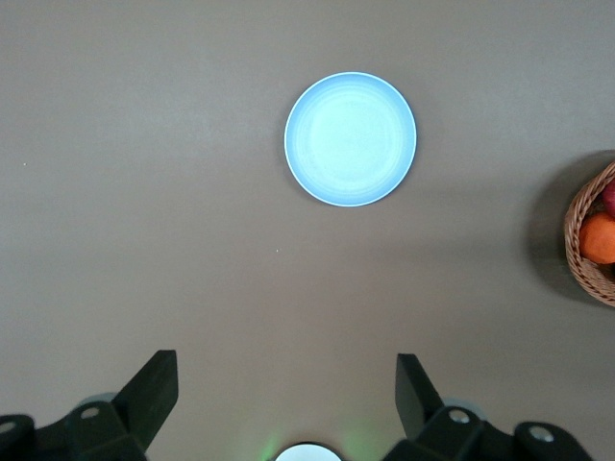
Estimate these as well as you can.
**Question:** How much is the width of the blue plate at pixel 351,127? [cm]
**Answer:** 19.8 centimetres

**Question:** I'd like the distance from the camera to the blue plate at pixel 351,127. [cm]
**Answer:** 57.6 centimetres

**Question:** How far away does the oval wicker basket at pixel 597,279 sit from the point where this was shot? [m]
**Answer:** 0.568 metres

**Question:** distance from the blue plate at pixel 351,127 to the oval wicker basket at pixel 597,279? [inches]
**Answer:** 17.5 inches

